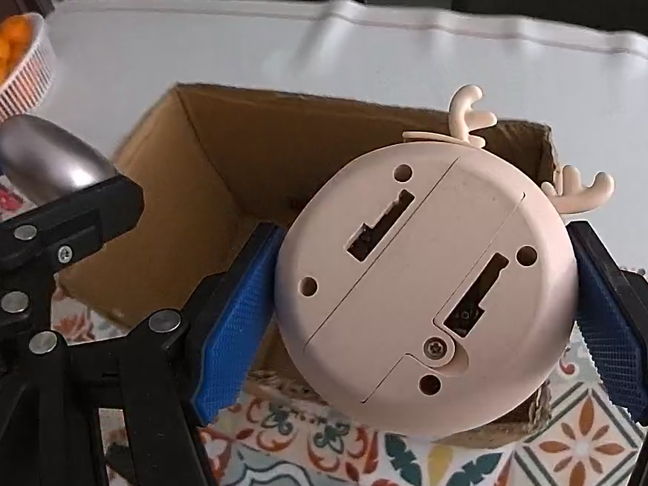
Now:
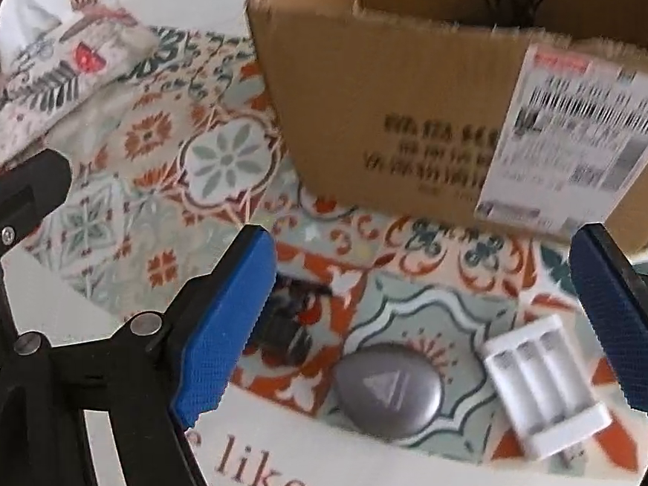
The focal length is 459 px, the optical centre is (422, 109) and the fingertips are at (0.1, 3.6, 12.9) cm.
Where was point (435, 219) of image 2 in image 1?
[283, 406]
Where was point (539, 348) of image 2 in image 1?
out of view
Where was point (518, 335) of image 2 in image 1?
out of view
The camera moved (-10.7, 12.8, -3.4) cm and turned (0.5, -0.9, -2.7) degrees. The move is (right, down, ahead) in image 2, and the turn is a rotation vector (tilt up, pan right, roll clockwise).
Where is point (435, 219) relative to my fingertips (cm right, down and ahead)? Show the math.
In image 1: (283, 406)
Lens distortion: too large to triangulate
Depth ~ 28.3 cm
Right of the camera ~ 0.8 cm
Down from the camera ~ 7.0 cm
Offset = (right, down, depth) - fingertips = (0.8, 7.0, 28.3) - (0.1, 3.6, 12.9) = (0.7, 3.4, 15.4) cm
Between the fingers? no
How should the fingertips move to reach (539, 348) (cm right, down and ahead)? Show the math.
In image 1: out of view, so can't triangulate
Depth ~ 22.5 cm
Right of the camera ~ 6.6 cm
Down from the camera ~ 13.4 cm
Offset = (right, down, depth) - fingertips = (6.6, 13.4, 22.5) - (0.1, 3.6, 12.9) = (6.5, 9.8, 9.6) cm
Between the fingers? no
